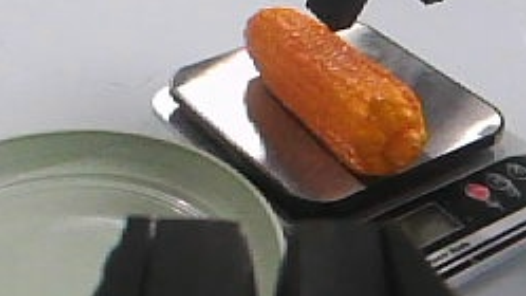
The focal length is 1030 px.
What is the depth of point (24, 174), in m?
0.520
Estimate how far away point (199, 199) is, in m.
0.503
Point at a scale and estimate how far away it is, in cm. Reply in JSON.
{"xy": [480, 193], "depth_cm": 50.2}
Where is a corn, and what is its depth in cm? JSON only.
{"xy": [339, 91], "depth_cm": 48.7}
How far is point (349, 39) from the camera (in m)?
0.603
